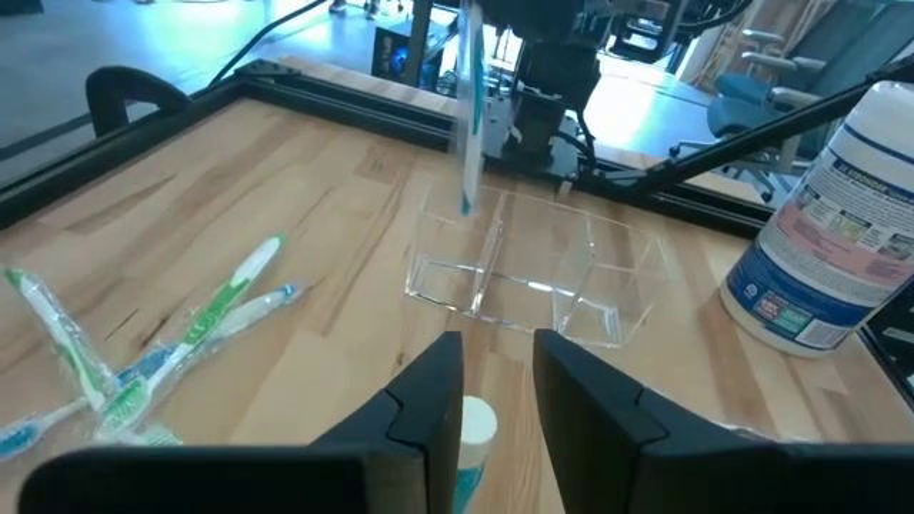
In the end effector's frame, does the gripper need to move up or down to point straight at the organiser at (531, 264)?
Down.
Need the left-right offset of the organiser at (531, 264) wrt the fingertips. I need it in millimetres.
55 millimetres right.
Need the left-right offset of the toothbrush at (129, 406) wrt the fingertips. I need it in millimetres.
175 millimetres left.
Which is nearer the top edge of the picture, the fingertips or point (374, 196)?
Point (374, 196).
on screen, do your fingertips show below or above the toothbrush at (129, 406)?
Above.
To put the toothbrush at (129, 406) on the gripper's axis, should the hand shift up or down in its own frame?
Down.
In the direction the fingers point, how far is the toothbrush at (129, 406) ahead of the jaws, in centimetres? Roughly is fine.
About 9 centimetres.
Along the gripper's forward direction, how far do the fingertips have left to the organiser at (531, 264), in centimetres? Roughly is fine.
About 31 centimetres.
